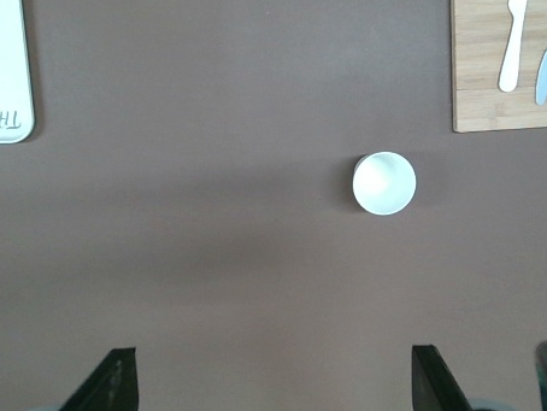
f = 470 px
In this picture, how far from the camera is the point at (x=359, y=295)? 66.8 centimeters.
In this picture, how far from the camera is the point at (x=7, y=354)? 72.3 centimeters.
In this picture, how far from the camera is the point at (x=536, y=37)? 56.5 centimeters.
In this picture, how far from the camera is the point at (x=233, y=6)? 59.4 centimeters.
In this picture, how far from the camera is the point at (x=365, y=185)? 58.7 centimeters.
In this picture, how far from the camera is the point at (x=506, y=117)? 58.9 centimeters.
The point at (x=394, y=18) — depth? 58.4 centimeters.
